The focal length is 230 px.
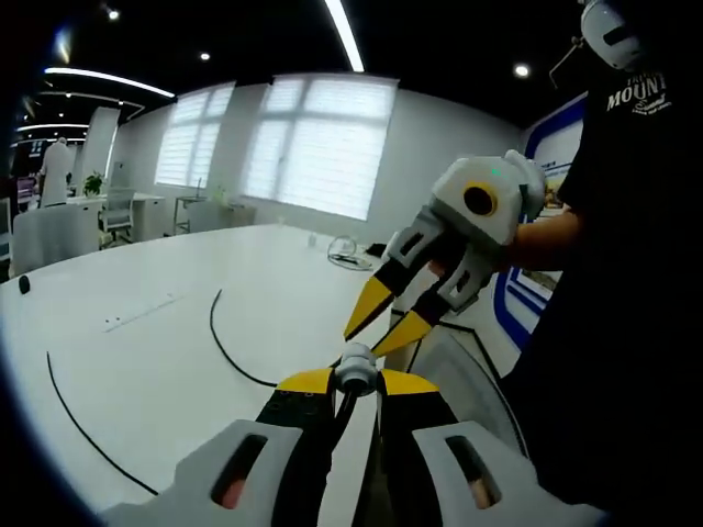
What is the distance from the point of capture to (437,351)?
1.267ft

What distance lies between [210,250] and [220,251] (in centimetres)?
5.2

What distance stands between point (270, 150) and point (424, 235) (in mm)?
3118

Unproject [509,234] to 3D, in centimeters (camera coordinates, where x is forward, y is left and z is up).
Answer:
(14.8, -11.7, 2.5)

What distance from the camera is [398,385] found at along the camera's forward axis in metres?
0.09

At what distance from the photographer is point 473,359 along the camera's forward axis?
0.31m

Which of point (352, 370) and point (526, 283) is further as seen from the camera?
point (526, 283)

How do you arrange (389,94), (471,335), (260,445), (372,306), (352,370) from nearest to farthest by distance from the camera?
(260,445), (352,370), (372,306), (389,94), (471,335)

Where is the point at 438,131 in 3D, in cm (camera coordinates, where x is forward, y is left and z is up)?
(215.6, -92.7, 151.2)

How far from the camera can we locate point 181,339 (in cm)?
38.2

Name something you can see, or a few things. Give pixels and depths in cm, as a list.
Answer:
- gland (355, 370): 11.0 cm

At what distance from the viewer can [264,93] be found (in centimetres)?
249.3

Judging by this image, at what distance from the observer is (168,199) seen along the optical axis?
2.76 m

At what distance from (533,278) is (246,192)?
3.48 metres

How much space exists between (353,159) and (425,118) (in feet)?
3.24

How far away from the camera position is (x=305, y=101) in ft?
7.94

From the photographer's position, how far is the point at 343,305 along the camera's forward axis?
2.583 feet

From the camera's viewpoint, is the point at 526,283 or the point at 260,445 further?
the point at 526,283
